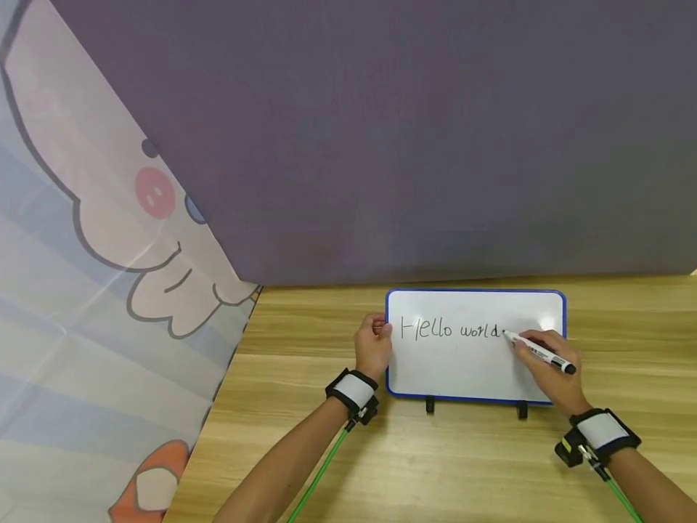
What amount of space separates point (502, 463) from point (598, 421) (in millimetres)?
183

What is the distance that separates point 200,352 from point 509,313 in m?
0.555

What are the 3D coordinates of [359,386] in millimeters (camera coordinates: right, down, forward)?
(16, 193, 459)

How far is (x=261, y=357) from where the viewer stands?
693 mm

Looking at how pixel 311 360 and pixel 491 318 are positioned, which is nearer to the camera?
pixel 491 318

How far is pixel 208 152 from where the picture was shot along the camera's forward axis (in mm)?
532

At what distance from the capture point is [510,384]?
0.526 meters

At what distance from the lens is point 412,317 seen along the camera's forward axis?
0.570 m

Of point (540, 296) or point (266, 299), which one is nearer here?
point (540, 296)

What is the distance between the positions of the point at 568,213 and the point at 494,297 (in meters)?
0.227

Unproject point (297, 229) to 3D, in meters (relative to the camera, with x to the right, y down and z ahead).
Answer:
(-0.094, -0.066, 0.623)

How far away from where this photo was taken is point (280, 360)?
67.8 centimetres

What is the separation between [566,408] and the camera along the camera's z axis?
0.411 meters

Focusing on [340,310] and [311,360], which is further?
[340,310]

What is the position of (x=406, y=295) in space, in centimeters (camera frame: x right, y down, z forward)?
(10.2, 6.7, 57.0)

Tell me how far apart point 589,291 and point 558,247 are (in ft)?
0.478

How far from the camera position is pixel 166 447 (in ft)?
1.776

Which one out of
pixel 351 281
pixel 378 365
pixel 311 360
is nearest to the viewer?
pixel 378 365

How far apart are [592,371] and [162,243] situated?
0.761m

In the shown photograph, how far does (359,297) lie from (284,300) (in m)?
0.181

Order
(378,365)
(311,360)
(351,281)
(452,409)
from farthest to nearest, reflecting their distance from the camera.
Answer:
(351,281), (311,360), (452,409), (378,365)

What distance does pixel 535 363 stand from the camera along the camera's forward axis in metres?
0.445

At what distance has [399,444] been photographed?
0.546m
